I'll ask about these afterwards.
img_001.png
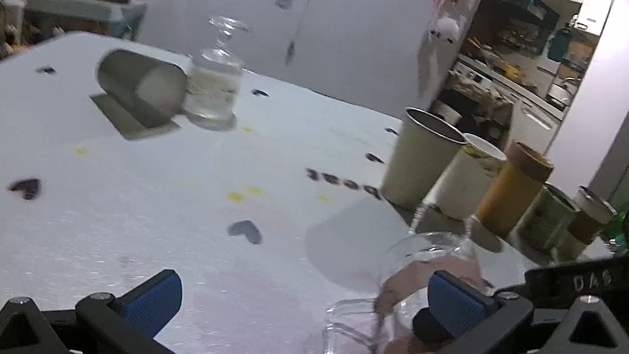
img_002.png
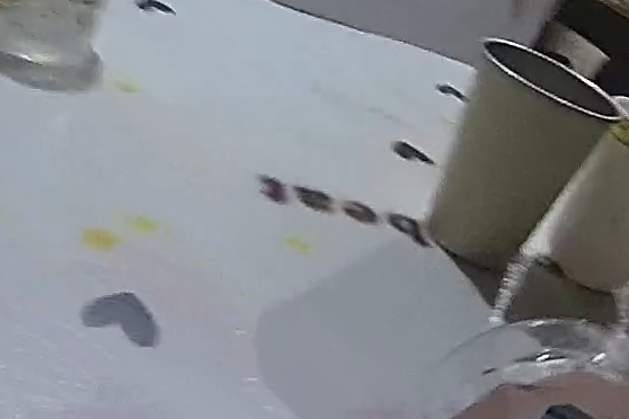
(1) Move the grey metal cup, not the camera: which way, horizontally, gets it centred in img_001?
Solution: left
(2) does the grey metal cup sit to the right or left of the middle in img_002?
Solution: right
